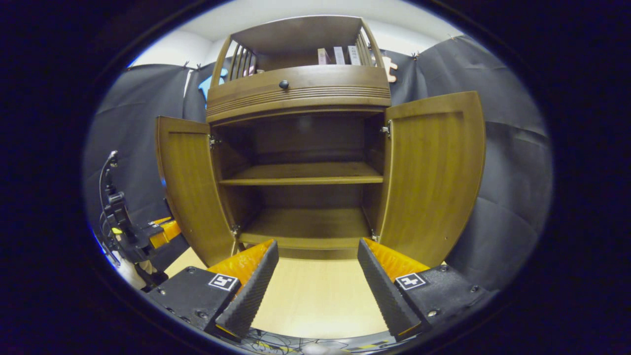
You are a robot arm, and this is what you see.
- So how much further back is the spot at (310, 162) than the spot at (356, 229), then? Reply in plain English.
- Something like 5.1 in.
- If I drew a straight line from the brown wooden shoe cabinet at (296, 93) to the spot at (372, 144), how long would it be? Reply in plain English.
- About 13.7 in.
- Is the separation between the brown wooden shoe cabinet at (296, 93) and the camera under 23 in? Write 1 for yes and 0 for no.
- 1
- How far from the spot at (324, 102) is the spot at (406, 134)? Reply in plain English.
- That's roughly 8.6 in.
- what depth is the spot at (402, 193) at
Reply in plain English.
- The camera is 13.4 in from the spot at (402, 193).
